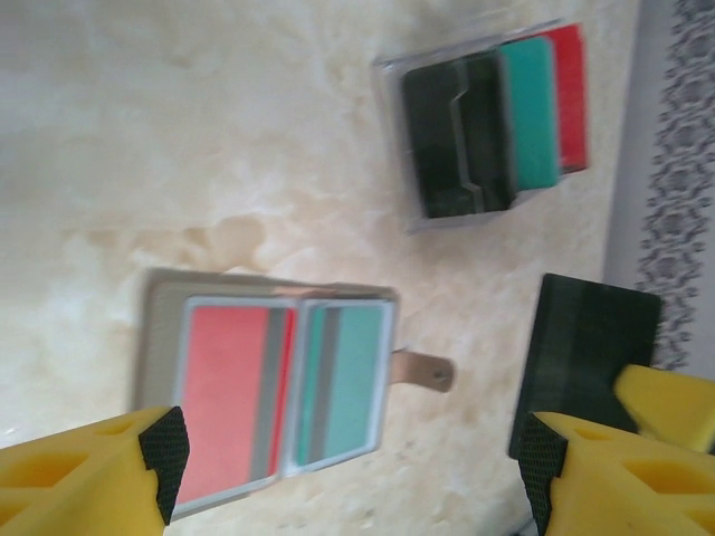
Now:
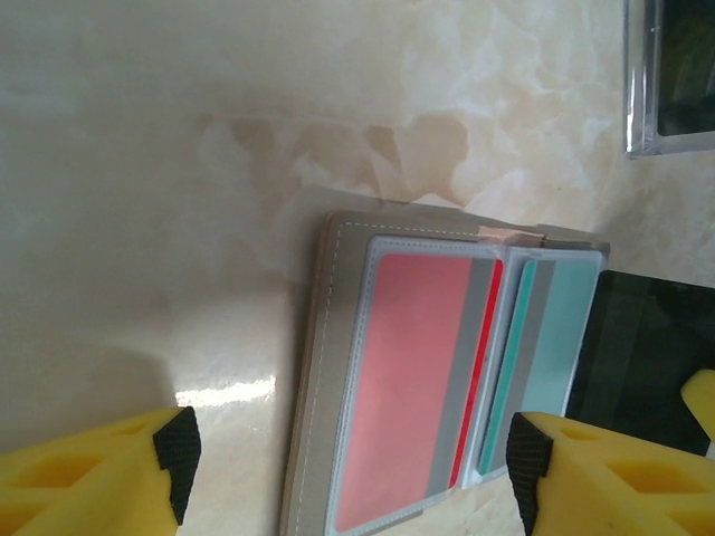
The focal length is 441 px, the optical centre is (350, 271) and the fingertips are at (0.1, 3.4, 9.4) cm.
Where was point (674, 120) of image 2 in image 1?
[440, 206]
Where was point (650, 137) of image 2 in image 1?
[420, 220]
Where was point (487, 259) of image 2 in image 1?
[284, 308]
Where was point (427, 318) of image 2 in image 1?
[235, 349]
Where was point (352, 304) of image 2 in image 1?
[174, 341]
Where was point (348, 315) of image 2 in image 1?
[171, 349]
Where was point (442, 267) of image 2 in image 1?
[246, 314]
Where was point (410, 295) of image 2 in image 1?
[220, 334]
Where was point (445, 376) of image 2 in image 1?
[255, 390]
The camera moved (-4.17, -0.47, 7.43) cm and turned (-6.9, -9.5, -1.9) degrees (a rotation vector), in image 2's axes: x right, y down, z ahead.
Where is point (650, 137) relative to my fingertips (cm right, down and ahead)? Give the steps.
Same point in image 1: (420, 220)
Lens distortion: small
With the camera's turn undone = (420, 220) rotated by (6.9, 9.5, 1.9) degrees = (503, 165)
Parallax in x = 503 - 650 = -147 px
Pixels from centre = 503 - 350 = 153 px
Depth = (focal length * move right - pixels from centre * move ahead) / parallax = (441 * (-4.17) - 153 * 7.43) / (-147) = (-1838.97 - 1136.79) / (-147) = -2975.76 / (-147) = 20.2 cm
Right of the camera: about 13.9 cm
Down from the camera: about -6.3 cm
Offset = (right, down, depth) - fingertips = (13.9, -6.3, 20.2) - (0.1, 3.4, 9.4) = (13.8, -9.7, 10.8) cm
Between the fingers? no
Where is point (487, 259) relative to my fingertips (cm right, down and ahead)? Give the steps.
Same point in image 1: (284, 308)
Lens distortion: small
With the camera's turn undone = (284, 308) rotated by (6.9, 9.5, 1.9) degrees = (357, 254)
Parallax in x = 357 - 487 = -130 px
Pixels from centre = 357 - 350 = 7 px
Depth = (focal length * move right - pixels from centre * move ahead) / parallax = (441 * (-4.17) - 7 * 7.43) / (-130) = (-1838.97 - 52.01) / (-130) = -1890.98 / (-130) = 14.5 cm
Right of the camera = (x - centre x) * depth / focal length = (487 - 350) * 14.5 / 441 = 4.5 cm
Down from the camera = (y - centre y) * depth / focal length = (259 - 271) * 14.5 / 441 = -0.4 cm
Offset = (right, down, depth) - fingertips = (4.5, -0.4, 14.5) - (0.1, 3.4, 9.4) = (4.4, -3.8, 5.1) cm
Between the fingers? no
